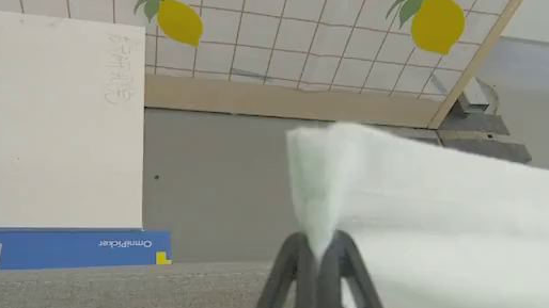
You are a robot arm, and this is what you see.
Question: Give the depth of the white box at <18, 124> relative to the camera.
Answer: Roughly 54.0 centimetres from the viewpoint.

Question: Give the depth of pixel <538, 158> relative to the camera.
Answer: Roughly 89.9 centimetres from the viewpoint.

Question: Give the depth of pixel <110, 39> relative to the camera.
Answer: Roughly 64.3 centimetres from the viewpoint.

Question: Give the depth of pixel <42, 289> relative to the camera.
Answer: Roughly 23.6 centimetres from the viewpoint.

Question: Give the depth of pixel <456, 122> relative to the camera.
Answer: Roughly 91.0 centimetres from the viewpoint.

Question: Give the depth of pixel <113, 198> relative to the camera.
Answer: Roughly 51.0 centimetres from the viewpoint.

